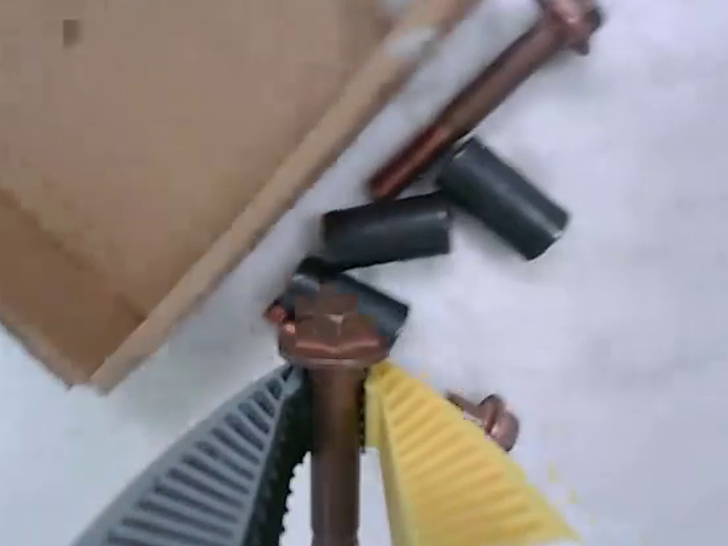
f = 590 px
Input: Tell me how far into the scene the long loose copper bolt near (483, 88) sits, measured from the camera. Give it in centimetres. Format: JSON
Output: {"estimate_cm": 18.1}
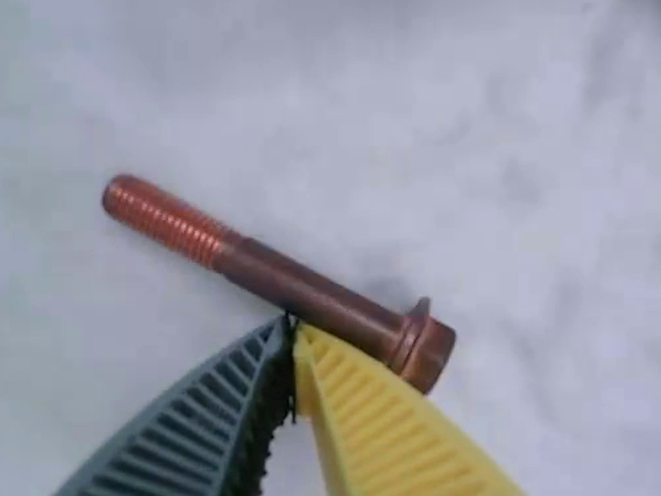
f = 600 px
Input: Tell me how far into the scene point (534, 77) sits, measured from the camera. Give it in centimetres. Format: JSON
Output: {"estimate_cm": 13.5}
